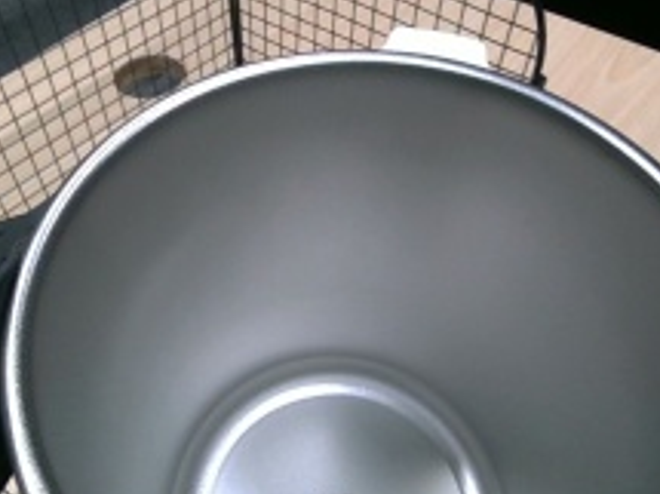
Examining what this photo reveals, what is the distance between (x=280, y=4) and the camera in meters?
0.529

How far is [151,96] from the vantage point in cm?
45.2

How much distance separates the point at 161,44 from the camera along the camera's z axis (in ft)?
1.610

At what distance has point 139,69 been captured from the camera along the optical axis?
47.2 centimetres

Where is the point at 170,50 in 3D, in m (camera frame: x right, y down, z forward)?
(-0.119, -0.147, 0.487)

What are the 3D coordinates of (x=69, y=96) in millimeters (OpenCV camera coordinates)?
(-179, -103, 447)

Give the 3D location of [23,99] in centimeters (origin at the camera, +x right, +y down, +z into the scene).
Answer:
(-20.9, -10.1, 44.4)

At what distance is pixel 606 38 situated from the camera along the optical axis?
20.10 inches

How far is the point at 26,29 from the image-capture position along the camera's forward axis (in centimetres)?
161.7

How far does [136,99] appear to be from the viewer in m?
0.450

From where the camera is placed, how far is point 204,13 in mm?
517

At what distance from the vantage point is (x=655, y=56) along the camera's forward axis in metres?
0.497
